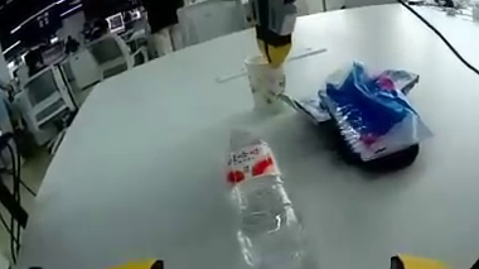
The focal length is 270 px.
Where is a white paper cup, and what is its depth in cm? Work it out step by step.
Position in the image: (266, 82)
Endpoints: (249, 86), (284, 78)
Size in the image = √((284 - 249)² + (86 - 78)²) = 36 px
True size ≈ 5.4 cm
Depth = focal length · true size / size in the image = 270 · 5.4 / 36 = 40.5 cm
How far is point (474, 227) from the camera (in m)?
0.189
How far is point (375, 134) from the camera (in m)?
0.275
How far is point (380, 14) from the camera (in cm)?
106.5
